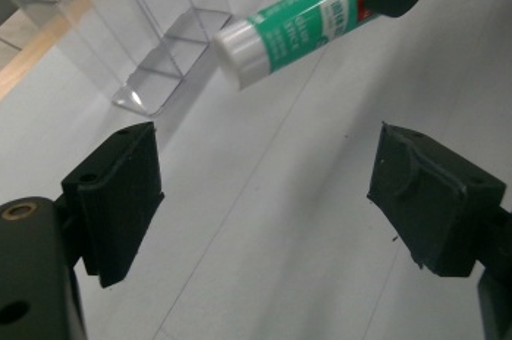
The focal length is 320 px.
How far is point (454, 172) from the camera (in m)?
0.077
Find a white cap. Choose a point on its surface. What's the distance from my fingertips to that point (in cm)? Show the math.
Where the fingertips would meet: at (259, 160), depth ≈ 10.8 cm
White cap: at (239, 47), depth ≈ 12.0 cm
Forward = object depth - fingertip depth = 12.0 - 10.8 = 1.2 cm
Right of the fingertips ≈ -0.7 cm
Down from the fingertips ≈ -4.3 cm
Total distance = √(forward² + right² + down²) = √(1.2² + (-0.7)² + (-4.3)²) = 4.5 cm
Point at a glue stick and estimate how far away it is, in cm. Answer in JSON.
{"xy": [269, 38], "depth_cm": 12.2}
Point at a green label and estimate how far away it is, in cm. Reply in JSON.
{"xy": [298, 24], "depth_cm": 12.4}
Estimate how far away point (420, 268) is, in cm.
15.1
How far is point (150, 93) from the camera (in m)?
0.239
